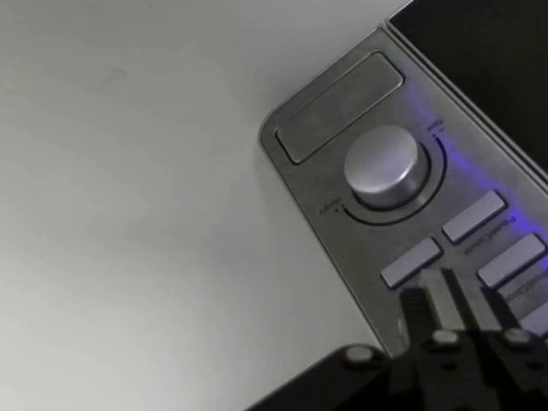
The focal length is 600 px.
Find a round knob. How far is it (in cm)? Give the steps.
Location: (384, 166)
Opposite edges: (349, 186), (423, 149)
Size in the image = sqrt((423 - 349)^2 + (186 - 149)^2) = 83 px
Real size ≈ 3.1 cm
Depth = focal length * real size / size in the image = 600 * 3.1 / 83 = 22.4 cm
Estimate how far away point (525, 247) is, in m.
0.196
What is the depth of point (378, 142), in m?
0.230
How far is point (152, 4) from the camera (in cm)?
23.6
